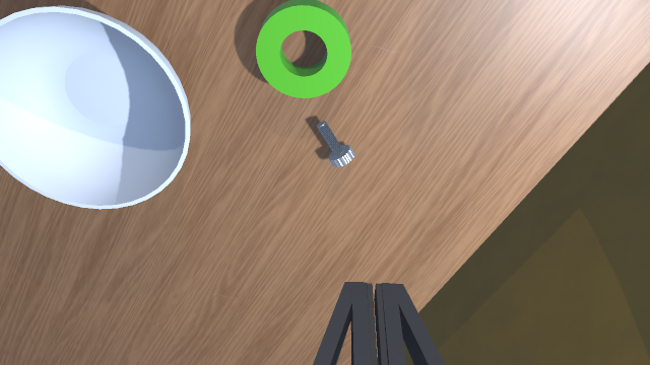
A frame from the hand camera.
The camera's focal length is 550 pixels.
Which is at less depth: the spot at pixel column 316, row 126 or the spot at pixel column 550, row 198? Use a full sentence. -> Between the spot at pixel column 316, row 126 and the spot at pixel column 550, row 198, the one more in the foreground is the spot at pixel column 316, row 126.
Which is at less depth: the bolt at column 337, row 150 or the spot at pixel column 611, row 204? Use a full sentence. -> Between the bolt at column 337, row 150 and the spot at pixel column 611, row 204, the one more in the foreground is the bolt at column 337, row 150.
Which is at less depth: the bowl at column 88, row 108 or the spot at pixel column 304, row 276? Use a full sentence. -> Between the bowl at column 88, row 108 and the spot at pixel column 304, row 276, the one more in the foreground is the bowl at column 88, row 108.
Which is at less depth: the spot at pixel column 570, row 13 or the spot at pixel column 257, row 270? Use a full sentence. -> Between the spot at pixel column 570, row 13 and the spot at pixel column 257, row 270, the one more in the foreground is the spot at pixel column 570, row 13.
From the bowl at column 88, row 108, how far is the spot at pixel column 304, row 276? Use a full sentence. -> A string stretched from the bowl at column 88, row 108 to the spot at pixel column 304, row 276 would measure 0.228 meters.
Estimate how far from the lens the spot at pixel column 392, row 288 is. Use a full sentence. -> From where the picture was taken, the spot at pixel column 392, row 288 is about 0.112 meters away.
